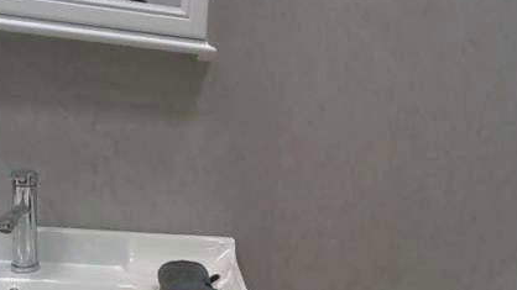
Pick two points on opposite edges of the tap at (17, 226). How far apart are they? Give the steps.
Physical span ≈ 19.4 cm
Edges: (16, 170), (18, 272)
Span in the image = √((18 − 16)² + (272 − 170)²) = 102 px
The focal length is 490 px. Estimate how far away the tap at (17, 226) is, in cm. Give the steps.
Depth = focal length × physical span / span in the image = 490 × 19.4 / 102 = 93.2 cm
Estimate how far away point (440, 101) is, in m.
1.099
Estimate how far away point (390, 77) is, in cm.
106.6
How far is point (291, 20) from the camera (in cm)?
100.4
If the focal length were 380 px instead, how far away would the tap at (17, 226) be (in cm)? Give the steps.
Depth = focal length × physical span / span in the image = 380 × 19.4 / 102 = 72.3 cm
